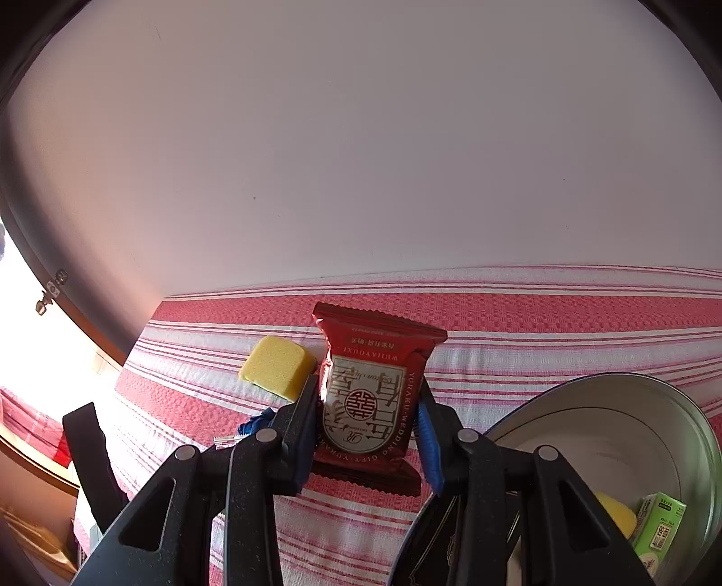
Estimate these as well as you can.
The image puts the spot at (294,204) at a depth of thirty centimetres.
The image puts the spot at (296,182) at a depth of twenty-eight centimetres.
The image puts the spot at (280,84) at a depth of nineteen centimetres.
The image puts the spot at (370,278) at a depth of thirty-two centimetres.
